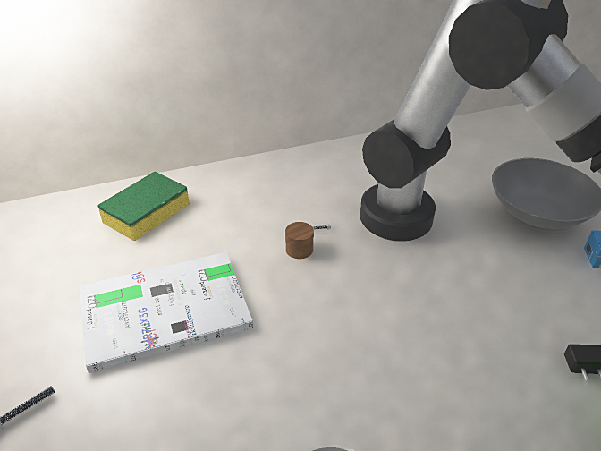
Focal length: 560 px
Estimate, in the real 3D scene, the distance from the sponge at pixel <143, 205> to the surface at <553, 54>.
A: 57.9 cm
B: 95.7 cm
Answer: A
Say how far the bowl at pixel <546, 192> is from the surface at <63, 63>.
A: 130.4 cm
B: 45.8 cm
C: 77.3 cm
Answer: C
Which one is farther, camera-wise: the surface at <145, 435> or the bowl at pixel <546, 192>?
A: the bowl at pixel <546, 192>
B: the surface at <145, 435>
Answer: A
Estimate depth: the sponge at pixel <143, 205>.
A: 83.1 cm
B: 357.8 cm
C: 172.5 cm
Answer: A
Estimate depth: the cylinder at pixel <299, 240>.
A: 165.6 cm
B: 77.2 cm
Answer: B
